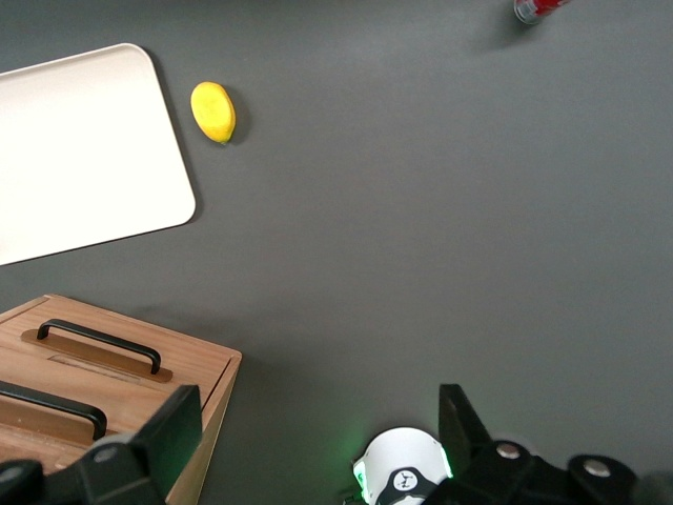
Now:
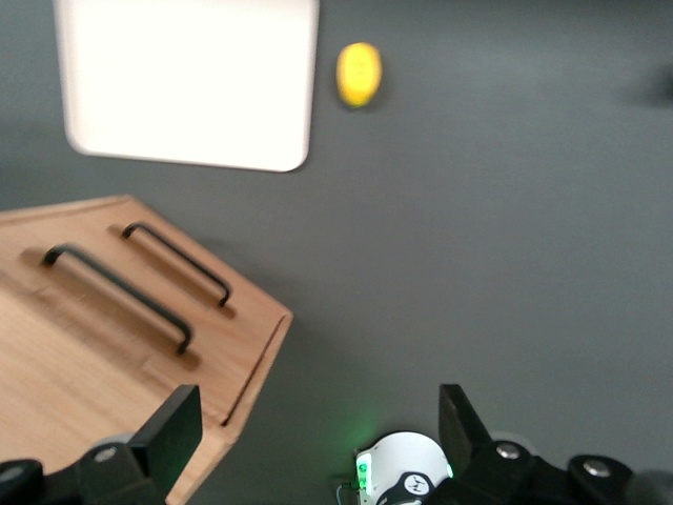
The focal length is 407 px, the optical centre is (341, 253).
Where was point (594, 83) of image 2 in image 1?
[440, 43]
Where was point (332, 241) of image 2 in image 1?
[252, 273]
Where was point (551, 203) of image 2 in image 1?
[445, 168]
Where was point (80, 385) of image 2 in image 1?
out of view
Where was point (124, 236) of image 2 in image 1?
[40, 338]
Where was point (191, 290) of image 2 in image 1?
[120, 367]
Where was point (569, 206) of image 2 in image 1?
[463, 166]
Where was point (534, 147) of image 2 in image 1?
[408, 122]
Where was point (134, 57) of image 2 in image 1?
[5, 165]
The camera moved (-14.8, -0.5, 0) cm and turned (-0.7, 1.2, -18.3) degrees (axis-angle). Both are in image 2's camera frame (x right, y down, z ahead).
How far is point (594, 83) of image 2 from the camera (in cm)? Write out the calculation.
Match in image 1: (440, 43)
Lens distortion: small
Without the rotation = (440, 43) rotated by (0.7, -1.2, 18.3) degrees = (493, 79)
Disparity in x = 493 - 594 = -101 px
Pixels from centre = 493 - 341 = 152 px
Depth = (focal length × move right - pixels from centre × move ahead) / disparity = (407 × (-14.8) - 152 × 0) / (-101) = (-6023.6 - 0) / (-101) = -6023.6 / (-101) = 59.6 cm
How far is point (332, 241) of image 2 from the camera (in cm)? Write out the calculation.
Match in image 1: (252, 273)
Lens distortion: small
Without the rotation = (252, 273) rotated by (0.7, -1.2, 18.3) degrees = (242, 238)
Disparity in x = 242 - 332 = -90 px
Pixels from centre = 242 - 341 = -99 px
Depth = (focal length × move right - pixels from centre × move ahead) / disparity = (407 × (-14.8) - (-99) × 0) / (-90) = (-6023.6 - 0) / (-90) = -6023.6 / (-90) = 66.9 cm
